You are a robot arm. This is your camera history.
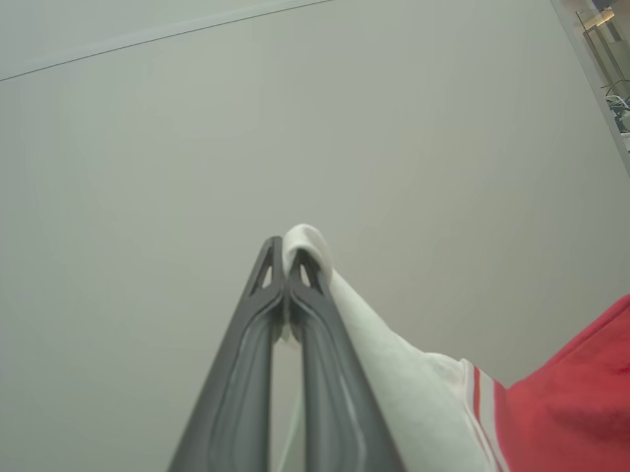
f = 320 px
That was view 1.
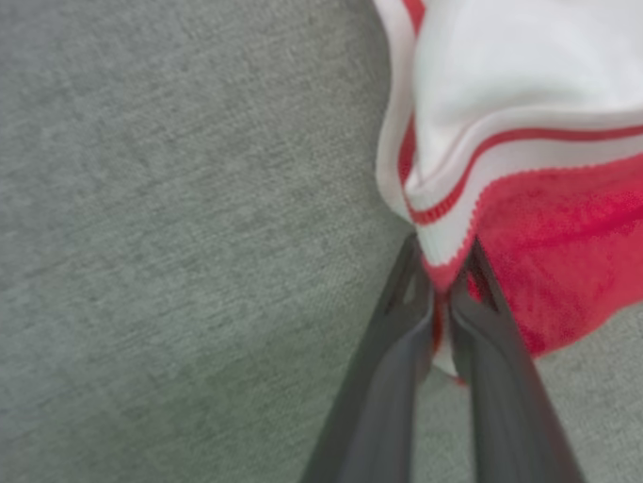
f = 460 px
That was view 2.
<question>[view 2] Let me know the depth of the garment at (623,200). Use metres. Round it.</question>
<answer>0.09</answer>
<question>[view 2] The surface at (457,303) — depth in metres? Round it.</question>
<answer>0.08</answer>
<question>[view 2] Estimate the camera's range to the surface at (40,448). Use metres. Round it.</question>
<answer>0.11</answer>
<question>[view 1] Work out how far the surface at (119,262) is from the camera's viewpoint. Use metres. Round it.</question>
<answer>0.41</answer>
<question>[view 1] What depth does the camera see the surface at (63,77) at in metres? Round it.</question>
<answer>0.40</answer>
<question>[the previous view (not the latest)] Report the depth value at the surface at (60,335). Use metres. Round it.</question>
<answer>0.40</answer>
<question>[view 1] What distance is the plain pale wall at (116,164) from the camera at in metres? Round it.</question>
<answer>0.42</answer>
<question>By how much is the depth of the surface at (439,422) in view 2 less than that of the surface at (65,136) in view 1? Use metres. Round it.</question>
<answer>0.29</answer>
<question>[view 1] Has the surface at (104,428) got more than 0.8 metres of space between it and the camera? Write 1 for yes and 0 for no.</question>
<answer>0</answer>
